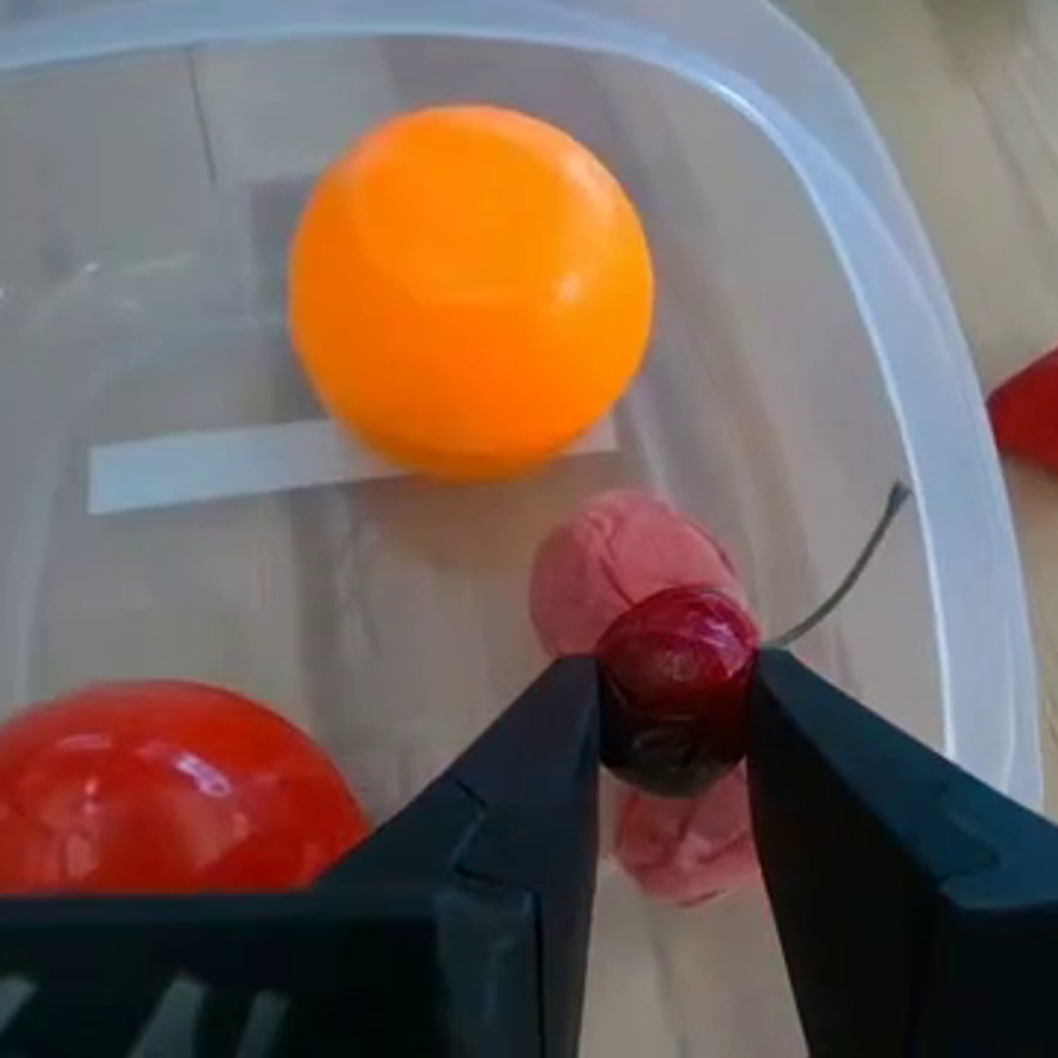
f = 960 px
| the dark red cherry z-depth | 9.7 cm |
| the orange ball_width | 5.1 cm |
| larger camera distance the red tomato or the orange ball | the orange ball |
